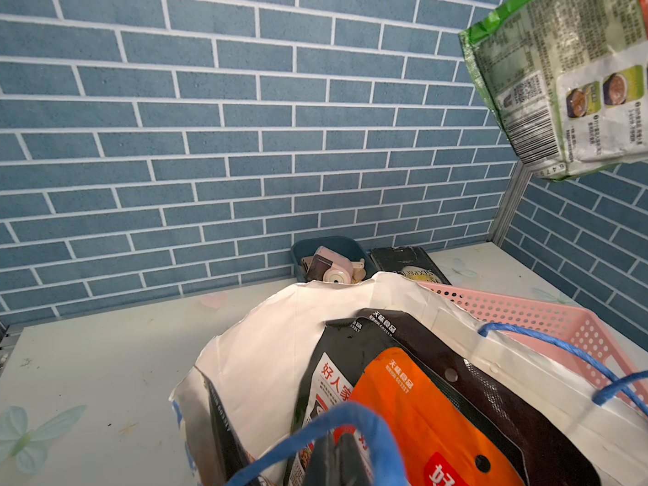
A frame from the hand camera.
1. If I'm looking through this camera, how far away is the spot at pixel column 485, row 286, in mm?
725
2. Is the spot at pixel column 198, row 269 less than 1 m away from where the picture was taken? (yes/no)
Yes
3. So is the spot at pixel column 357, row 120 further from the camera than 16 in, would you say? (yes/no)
Yes
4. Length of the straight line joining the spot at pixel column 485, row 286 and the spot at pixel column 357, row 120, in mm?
472
